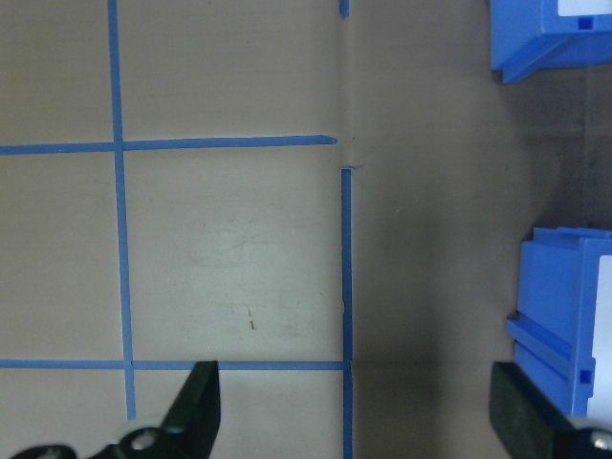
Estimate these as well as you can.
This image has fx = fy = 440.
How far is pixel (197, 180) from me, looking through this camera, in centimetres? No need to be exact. 47 centimetres
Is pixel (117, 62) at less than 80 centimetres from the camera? yes
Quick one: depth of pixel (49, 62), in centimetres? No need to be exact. 47 centimetres
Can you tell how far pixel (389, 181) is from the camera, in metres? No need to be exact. 0.45 metres
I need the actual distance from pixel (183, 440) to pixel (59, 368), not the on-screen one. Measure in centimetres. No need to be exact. 47 centimetres
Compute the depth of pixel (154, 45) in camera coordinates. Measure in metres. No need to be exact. 0.46 metres
